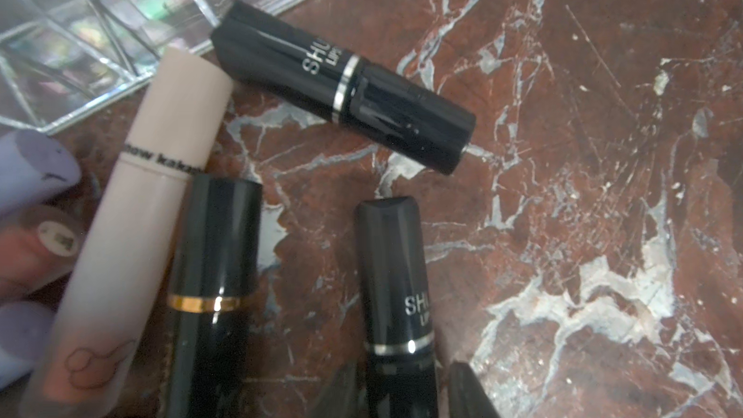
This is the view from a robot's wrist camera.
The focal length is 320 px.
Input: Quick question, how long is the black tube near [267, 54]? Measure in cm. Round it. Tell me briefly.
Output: 8 cm end to end.
